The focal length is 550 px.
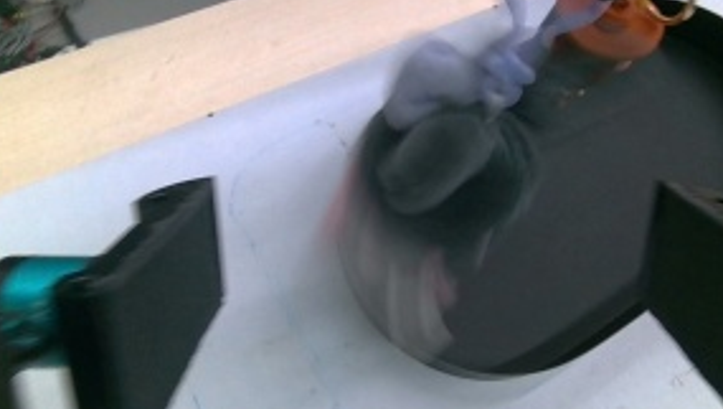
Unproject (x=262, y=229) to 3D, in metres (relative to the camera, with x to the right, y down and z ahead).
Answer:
(-0.050, 0.013, 0.283)

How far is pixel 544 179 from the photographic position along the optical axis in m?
0.309

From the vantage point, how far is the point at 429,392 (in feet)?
0.857

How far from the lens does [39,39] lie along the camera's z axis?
3.362 ft

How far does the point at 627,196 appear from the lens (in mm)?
310

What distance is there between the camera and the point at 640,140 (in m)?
0.326

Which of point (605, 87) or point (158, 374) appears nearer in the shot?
point (158, 374)

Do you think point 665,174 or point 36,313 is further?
point 665,174

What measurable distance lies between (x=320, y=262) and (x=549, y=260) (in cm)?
12.0

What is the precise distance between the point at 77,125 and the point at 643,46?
0.290 meters

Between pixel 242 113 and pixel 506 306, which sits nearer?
pixel 506 306

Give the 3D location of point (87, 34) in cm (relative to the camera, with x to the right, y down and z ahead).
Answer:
(-52.8, -32.9, 106.1)

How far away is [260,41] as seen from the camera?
35.1 cm

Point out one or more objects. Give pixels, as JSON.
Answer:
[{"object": "small grey plush toy", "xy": [437, 163]}]

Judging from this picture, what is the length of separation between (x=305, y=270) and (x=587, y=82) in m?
0.157

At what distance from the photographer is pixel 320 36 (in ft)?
1.169

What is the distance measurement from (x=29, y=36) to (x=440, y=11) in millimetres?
952

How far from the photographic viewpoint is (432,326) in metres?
0.270
